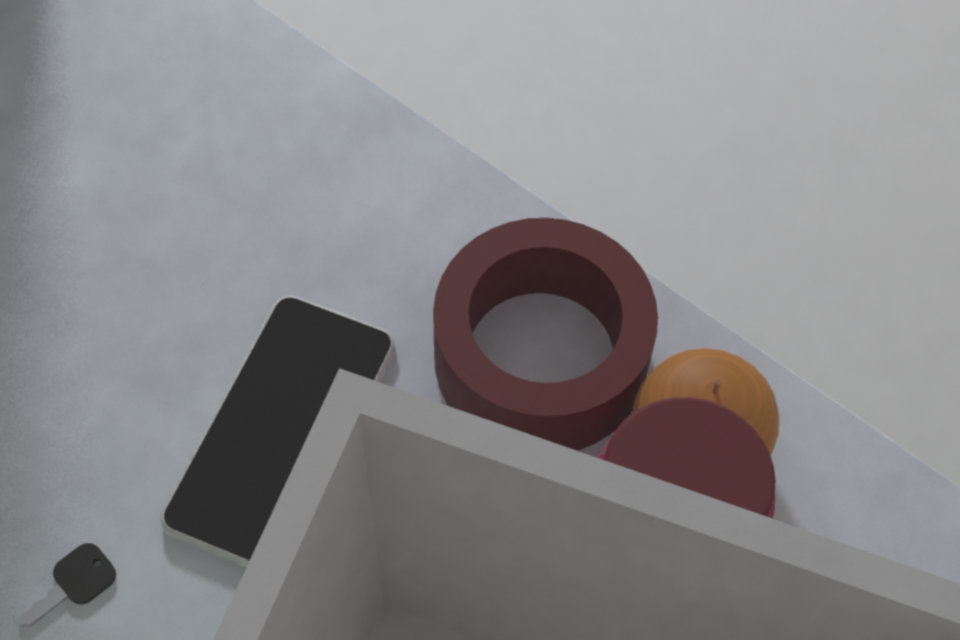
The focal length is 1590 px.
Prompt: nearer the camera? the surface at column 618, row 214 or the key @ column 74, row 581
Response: The key @ column 74, row 581 is closer to the camera.

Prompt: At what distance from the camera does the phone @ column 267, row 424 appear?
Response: 80 cm.

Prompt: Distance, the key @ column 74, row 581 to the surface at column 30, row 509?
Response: I'd say 5 cm.

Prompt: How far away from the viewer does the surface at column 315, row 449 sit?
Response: I'd say 56 cm.

